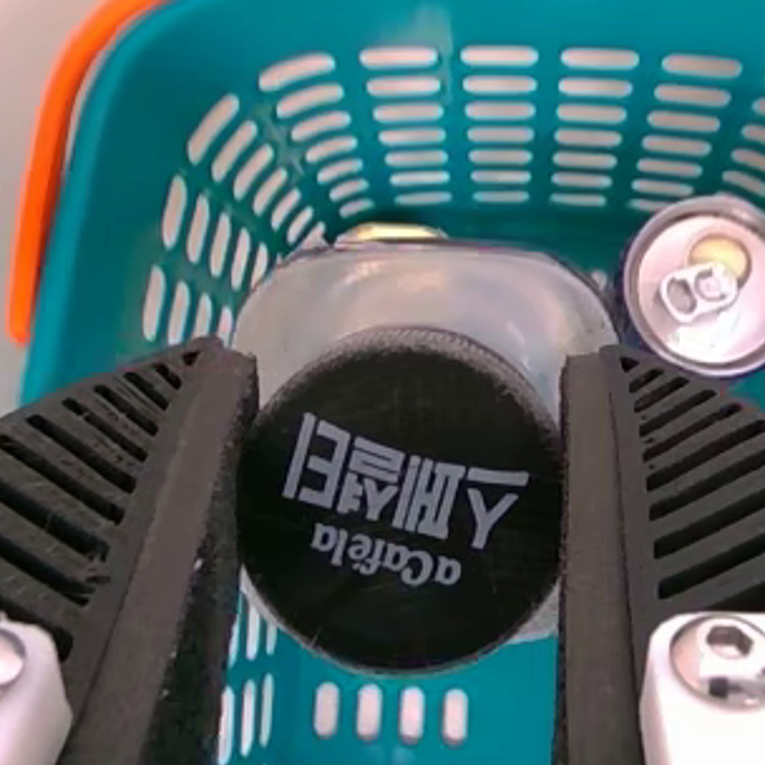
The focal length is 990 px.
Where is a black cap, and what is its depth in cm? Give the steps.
Location: (403, 466)
Opposite edges: (400, 328), (400, 670)
Size in pixels = 670 - 328 = 342 px
Actual size ≈ 3.9 cm
Depth = focal length * actual size / size in pixels = 990 * 3.9 / 342 = 11.3 cm
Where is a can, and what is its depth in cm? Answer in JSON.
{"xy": [715, 285], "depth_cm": 29.5}
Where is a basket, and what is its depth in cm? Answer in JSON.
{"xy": [496, 84], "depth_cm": 34.7}
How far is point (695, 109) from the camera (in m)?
0.354
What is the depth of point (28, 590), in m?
0.080
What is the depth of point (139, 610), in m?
0.080
